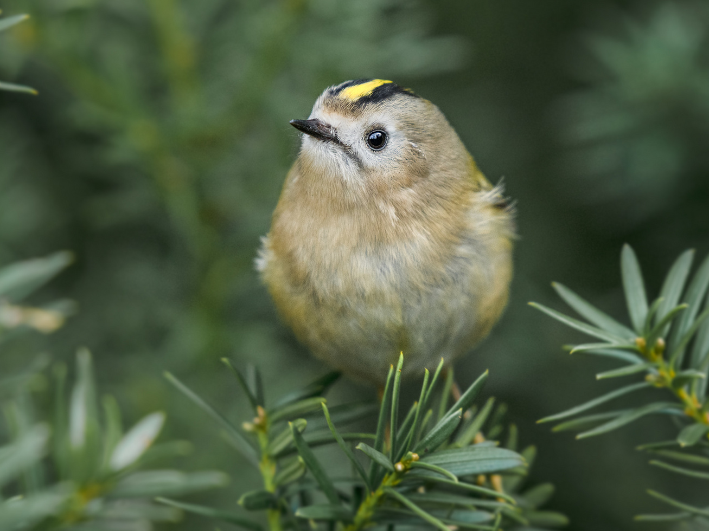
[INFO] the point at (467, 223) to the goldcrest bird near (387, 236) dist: 1.9 centimeters
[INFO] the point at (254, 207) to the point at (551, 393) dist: 7.6 centimeters
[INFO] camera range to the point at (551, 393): 25.0 centimeters
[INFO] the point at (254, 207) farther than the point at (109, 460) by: 9.1 centimeters
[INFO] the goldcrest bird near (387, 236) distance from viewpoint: 22.6 centimeters
